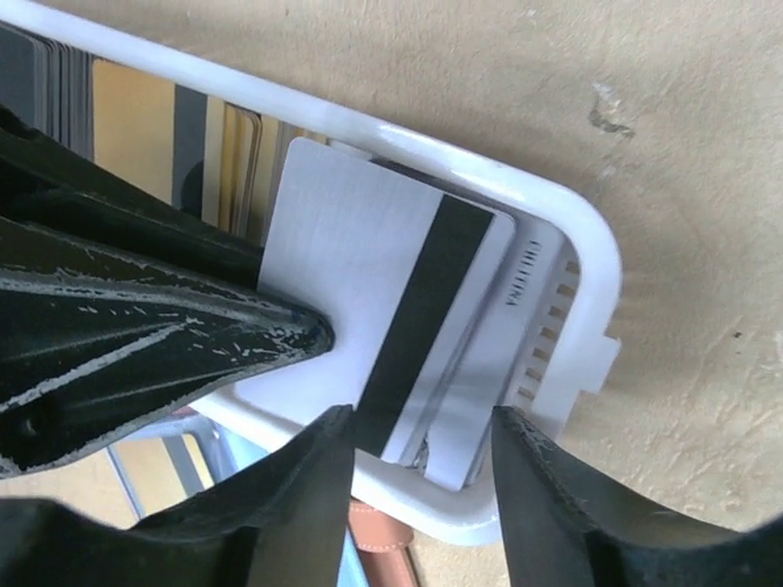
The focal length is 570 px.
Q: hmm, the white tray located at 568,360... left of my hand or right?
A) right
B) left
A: A
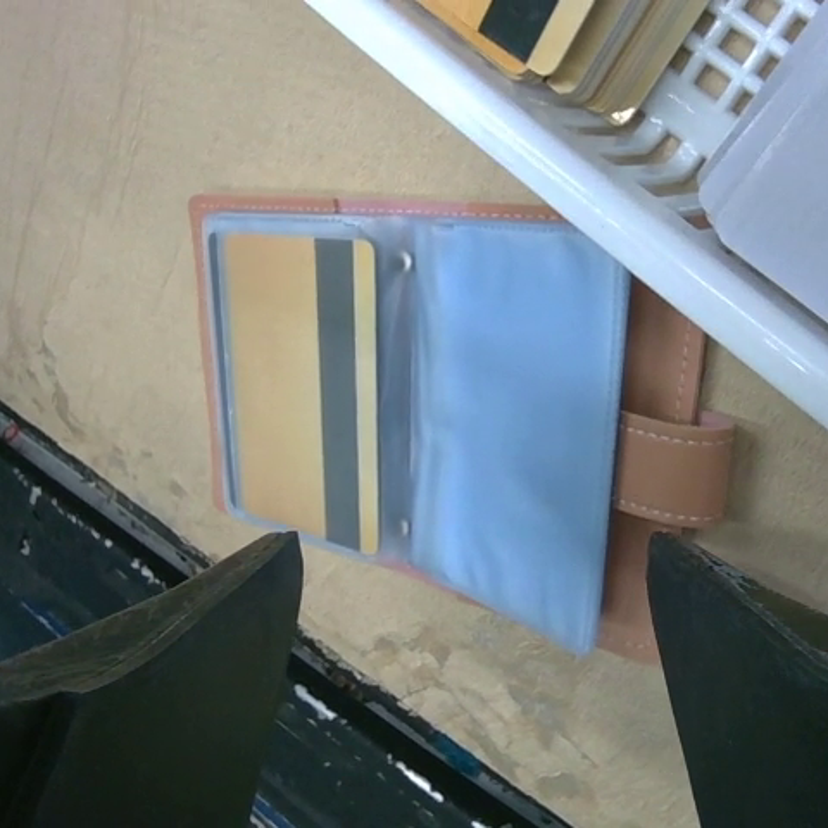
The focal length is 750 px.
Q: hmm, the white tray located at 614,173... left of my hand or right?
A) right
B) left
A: A
